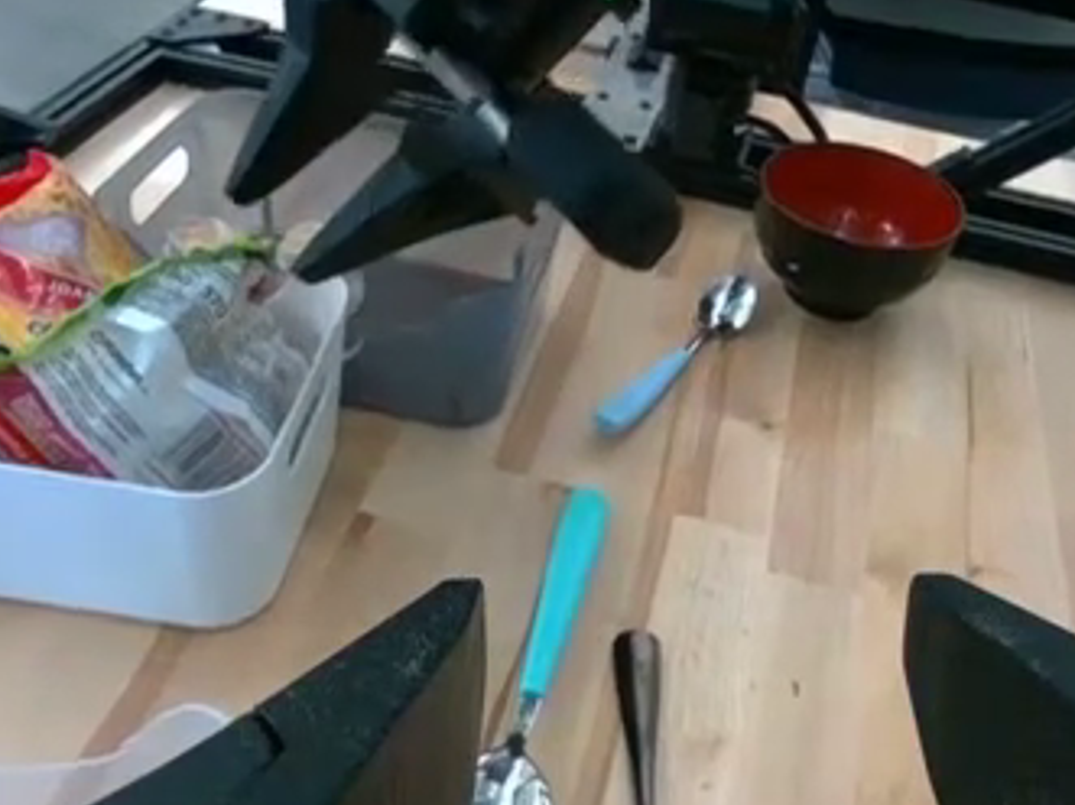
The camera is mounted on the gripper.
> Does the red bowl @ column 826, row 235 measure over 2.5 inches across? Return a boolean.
True
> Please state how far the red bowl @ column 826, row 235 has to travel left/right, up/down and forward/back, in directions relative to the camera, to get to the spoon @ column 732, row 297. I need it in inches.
Left by 1.7 inches, down by 1.0 inches and forward by 1.6 inches
